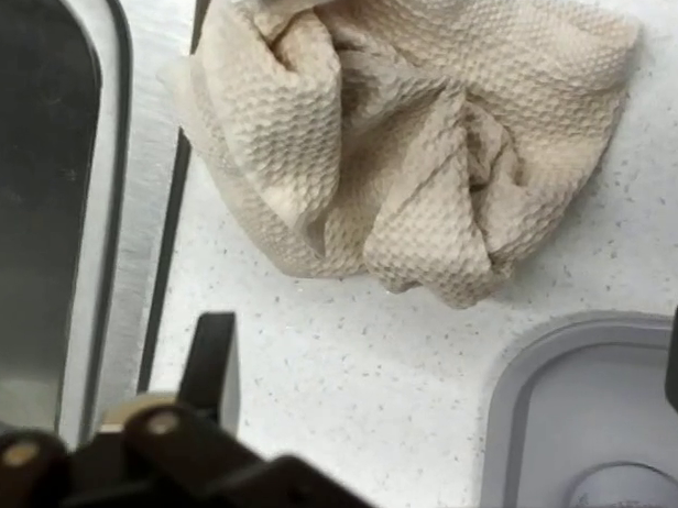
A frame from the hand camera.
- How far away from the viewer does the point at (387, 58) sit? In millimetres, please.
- 313 mm
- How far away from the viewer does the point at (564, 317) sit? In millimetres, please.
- 390 mm
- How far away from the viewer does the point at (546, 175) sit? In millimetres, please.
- 341 mm
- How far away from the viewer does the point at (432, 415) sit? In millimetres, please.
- 425 mm
